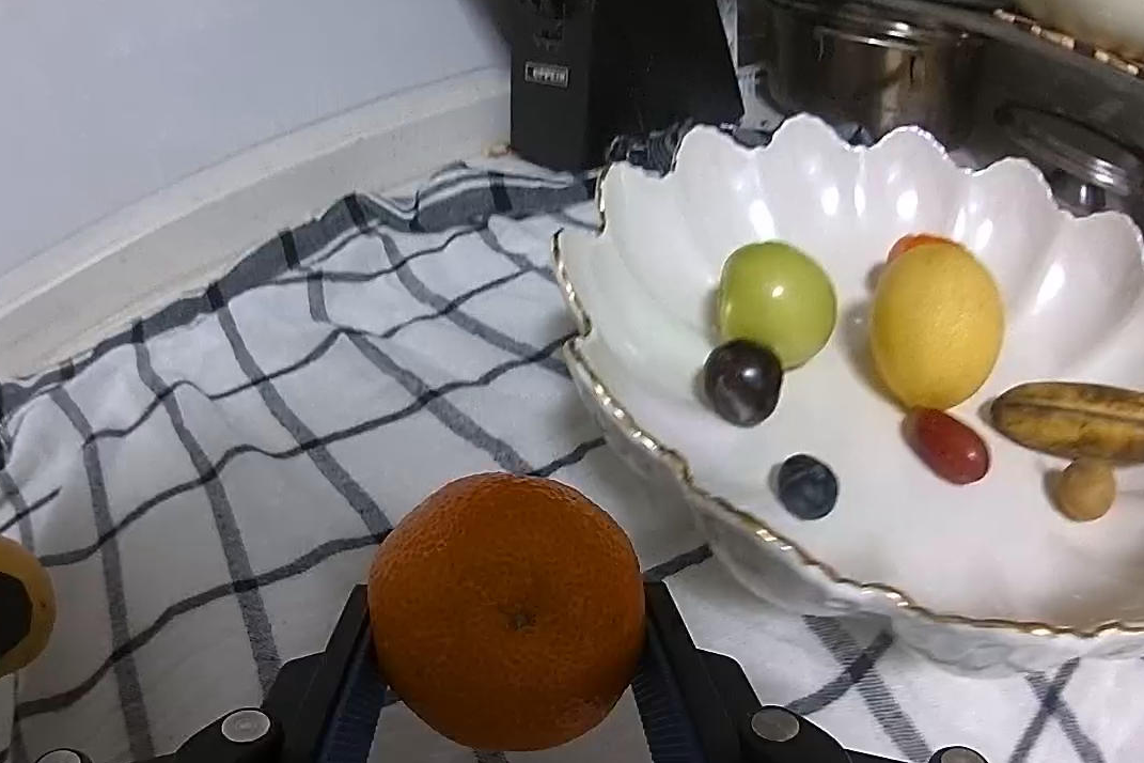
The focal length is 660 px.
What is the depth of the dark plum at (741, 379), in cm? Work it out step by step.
Actual size: about 2.8 cm
Edge pixels: (726, 421), (756, 343)
Size in the image = sqrt((756 - 726)^2 + (421 - 343)^2) = 84 px
Distance from the camera = focal length * actual size / size in the image = 660 * 2.8 / 84 = 22.0 cm
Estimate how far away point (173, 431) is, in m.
0.272
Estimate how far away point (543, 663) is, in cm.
9.2
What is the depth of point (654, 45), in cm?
36.7
